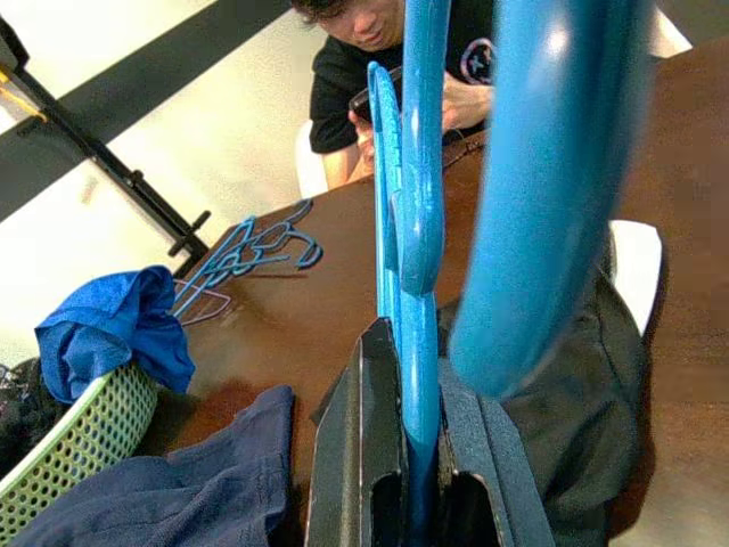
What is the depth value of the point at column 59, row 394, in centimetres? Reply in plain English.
About 47.1 cm from the camera.

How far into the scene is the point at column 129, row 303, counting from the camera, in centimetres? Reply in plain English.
It's about 47.3 cm away.

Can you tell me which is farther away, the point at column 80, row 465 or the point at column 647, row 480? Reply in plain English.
The point at column 80, row 465 is farther.

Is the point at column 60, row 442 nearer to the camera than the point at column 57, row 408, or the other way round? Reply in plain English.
The point at column 60, row 442 sits closer.

